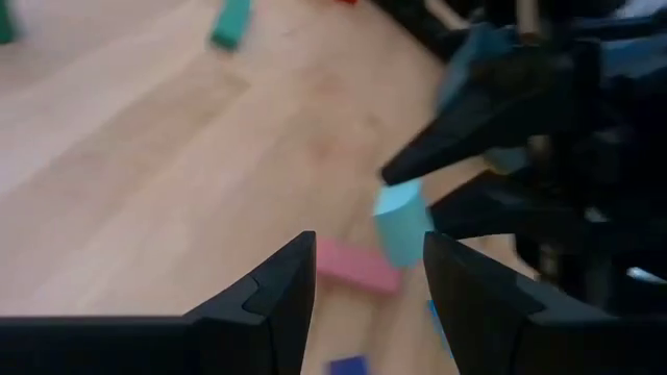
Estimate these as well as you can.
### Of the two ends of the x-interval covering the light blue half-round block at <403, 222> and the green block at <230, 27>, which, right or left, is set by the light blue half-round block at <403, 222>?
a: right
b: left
a: right

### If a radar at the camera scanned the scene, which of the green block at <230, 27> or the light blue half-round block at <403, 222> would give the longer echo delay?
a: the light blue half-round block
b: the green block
b: the green block

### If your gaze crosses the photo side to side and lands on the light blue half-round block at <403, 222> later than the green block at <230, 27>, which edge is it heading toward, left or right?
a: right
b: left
a: right

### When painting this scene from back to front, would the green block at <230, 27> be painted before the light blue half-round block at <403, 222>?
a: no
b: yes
b: yes

